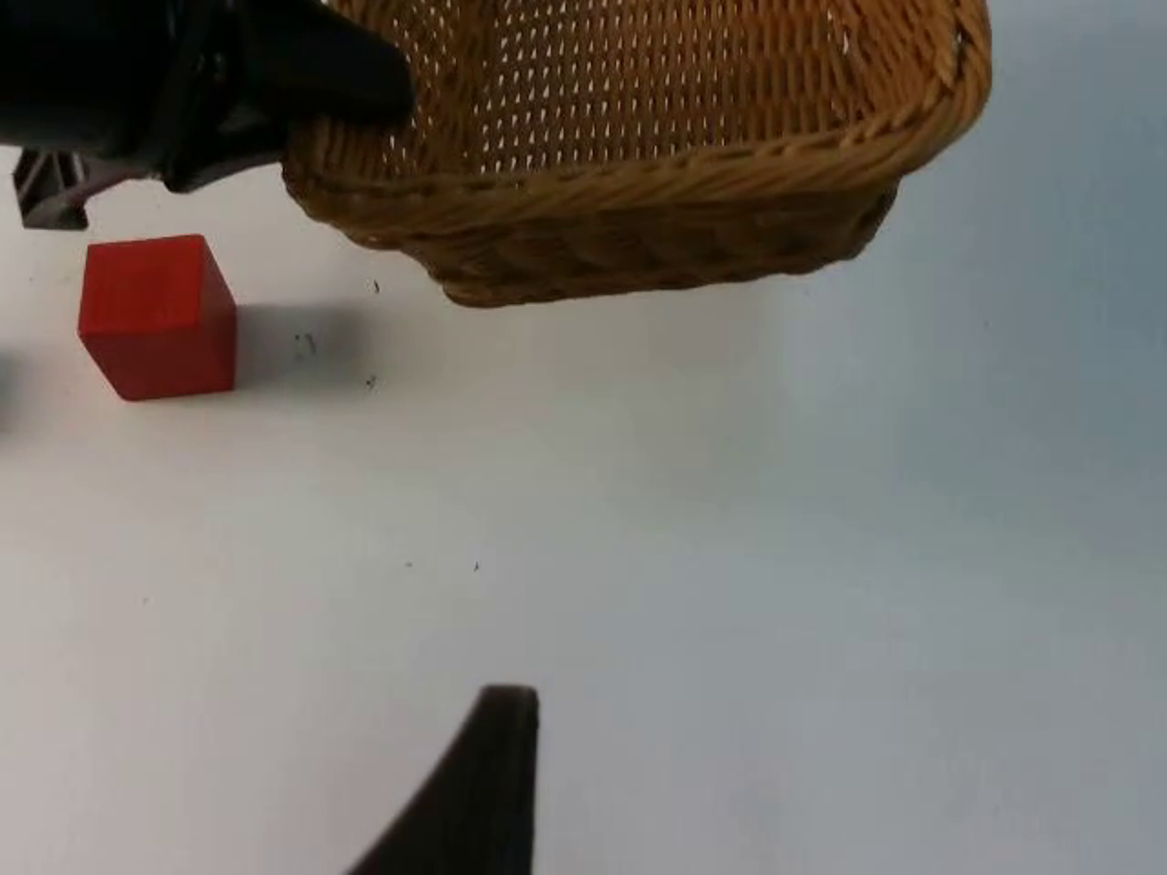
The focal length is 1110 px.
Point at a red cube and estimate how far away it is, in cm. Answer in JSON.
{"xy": [155, 329], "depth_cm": 46.0}
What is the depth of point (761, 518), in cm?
46.8
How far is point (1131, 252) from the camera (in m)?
0.536
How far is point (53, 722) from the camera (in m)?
0.429
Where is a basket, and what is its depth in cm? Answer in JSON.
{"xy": [597, 146], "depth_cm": 38.8}
